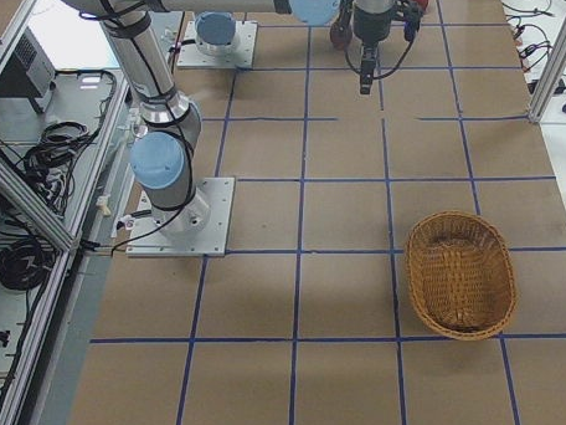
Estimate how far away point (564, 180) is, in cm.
139.4
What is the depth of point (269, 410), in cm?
98.4
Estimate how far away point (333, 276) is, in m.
1.145
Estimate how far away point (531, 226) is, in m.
1.214
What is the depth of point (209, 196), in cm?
124.5
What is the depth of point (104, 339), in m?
1.063
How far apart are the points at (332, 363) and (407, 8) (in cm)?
74.3
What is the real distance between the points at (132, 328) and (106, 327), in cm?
6.2
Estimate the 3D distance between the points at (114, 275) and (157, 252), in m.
0.115
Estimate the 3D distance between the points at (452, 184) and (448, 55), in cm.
57.6
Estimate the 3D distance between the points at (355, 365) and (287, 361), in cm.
15.6
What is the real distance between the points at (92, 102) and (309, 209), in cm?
186.6
